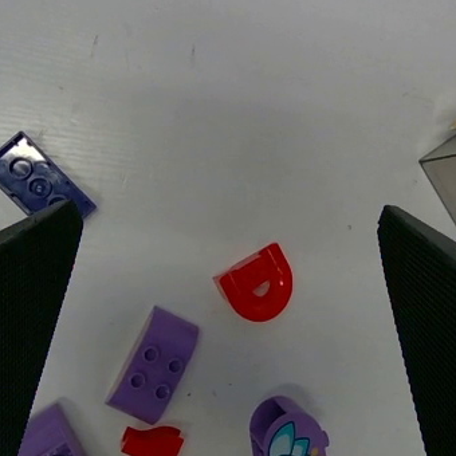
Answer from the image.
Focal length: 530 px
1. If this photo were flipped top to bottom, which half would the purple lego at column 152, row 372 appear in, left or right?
left
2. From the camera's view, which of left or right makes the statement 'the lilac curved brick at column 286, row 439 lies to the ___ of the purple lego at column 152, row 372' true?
right
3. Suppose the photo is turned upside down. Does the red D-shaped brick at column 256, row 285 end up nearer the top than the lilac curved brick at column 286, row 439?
no
